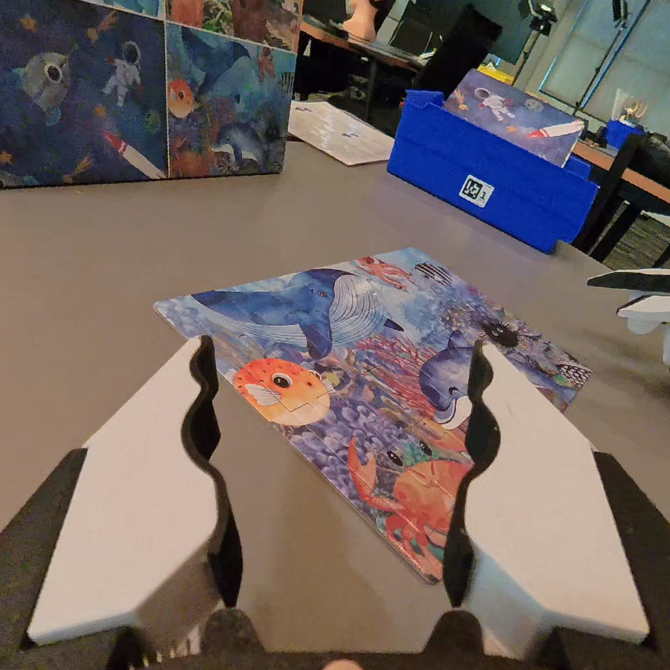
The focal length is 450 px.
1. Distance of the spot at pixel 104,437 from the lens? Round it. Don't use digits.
Nine centimetres.
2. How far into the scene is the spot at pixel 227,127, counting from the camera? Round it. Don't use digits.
Forty-five centimetres.
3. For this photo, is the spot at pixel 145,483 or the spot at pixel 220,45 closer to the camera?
The spot at pixel 145,483.
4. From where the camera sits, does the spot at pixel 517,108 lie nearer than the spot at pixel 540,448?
Nope.
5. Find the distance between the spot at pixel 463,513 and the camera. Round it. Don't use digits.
Seven centimetres.
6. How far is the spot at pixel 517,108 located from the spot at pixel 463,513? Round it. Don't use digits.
Eighty-seven centimetres.
